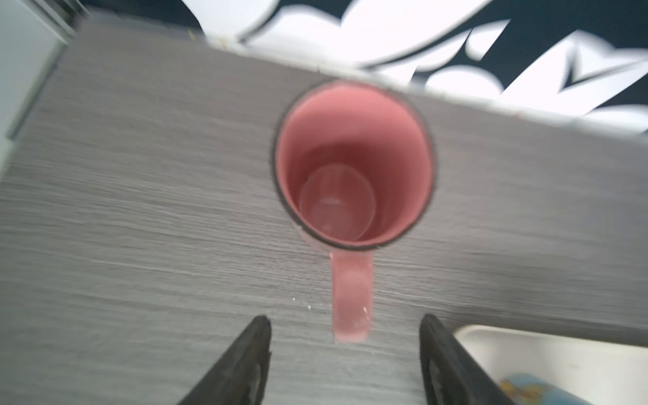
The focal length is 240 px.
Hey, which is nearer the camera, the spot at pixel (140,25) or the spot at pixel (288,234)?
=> spot at pixel (288,234)
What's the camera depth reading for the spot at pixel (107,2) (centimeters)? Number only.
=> 26.7
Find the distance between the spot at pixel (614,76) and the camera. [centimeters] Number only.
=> 24.9
